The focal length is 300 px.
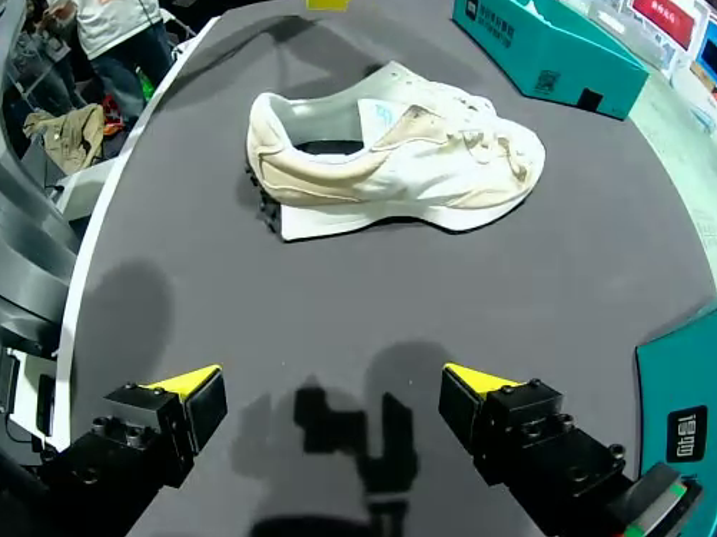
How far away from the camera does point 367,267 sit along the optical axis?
0.26 meters

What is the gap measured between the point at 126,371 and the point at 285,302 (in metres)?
0.17

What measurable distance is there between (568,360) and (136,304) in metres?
0.42

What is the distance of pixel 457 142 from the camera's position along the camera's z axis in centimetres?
20.9

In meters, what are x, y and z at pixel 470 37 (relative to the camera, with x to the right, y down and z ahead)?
(0.253, -0.488, 0.480)

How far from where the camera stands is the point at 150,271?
0.26 meters

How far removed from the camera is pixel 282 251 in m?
0.27

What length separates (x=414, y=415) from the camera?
0.678 feet

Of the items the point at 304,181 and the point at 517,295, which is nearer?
the point at 304,181

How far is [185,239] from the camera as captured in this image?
27.2cm

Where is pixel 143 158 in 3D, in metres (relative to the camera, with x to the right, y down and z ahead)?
(-0.304, -0.158, 0.334)

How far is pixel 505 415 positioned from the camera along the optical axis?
0.07m

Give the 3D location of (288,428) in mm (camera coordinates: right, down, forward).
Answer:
(-51, 121, 202)

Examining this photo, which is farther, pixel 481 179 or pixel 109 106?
pixel 109 106

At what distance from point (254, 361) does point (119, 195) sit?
30.5 centimetres

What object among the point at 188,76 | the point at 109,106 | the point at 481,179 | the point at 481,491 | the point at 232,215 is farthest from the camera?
the point at 109,106

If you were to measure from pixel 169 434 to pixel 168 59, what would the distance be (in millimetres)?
1359

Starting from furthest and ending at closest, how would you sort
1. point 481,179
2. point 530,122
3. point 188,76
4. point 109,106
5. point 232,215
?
point 109,106 → point 188,76 → point 530,122 → point 232,215 → point 481,179

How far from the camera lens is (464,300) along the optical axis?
9.64 inches

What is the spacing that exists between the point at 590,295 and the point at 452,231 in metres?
0.17

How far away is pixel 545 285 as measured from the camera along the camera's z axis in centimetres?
24.9

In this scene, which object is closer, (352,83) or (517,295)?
(517,295)

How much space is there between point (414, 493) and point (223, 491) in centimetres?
14.8
